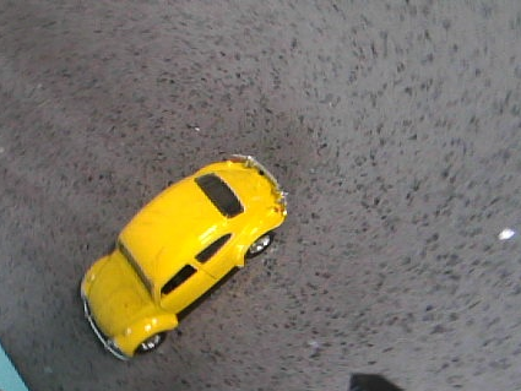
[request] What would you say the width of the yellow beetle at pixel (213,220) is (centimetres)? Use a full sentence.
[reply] For the yellow beetle at pixel (213,220), the width is 4.7 centimetres.
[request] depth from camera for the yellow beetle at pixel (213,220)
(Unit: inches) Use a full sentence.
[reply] The yellow beetle at pixel (213,220) appears at a camera distance of 10.2 inches.
